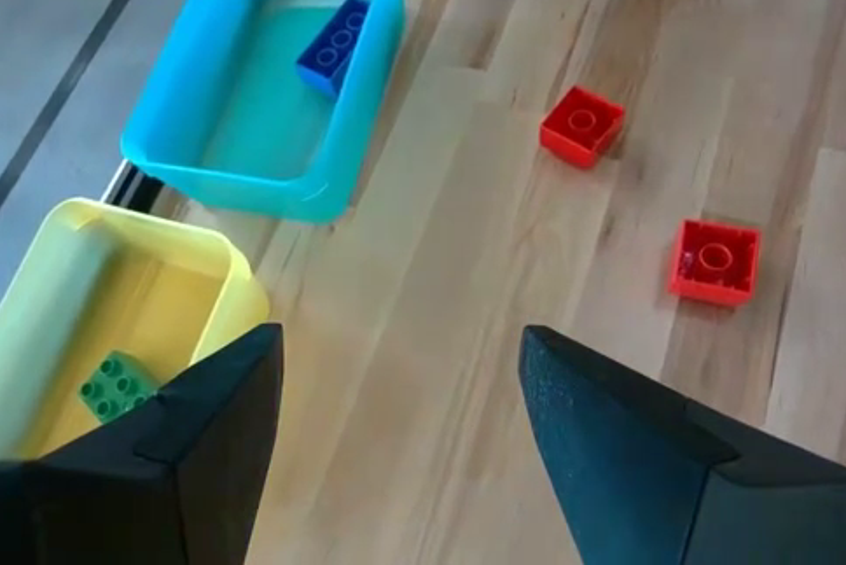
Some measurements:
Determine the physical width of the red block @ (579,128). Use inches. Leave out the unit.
1.3
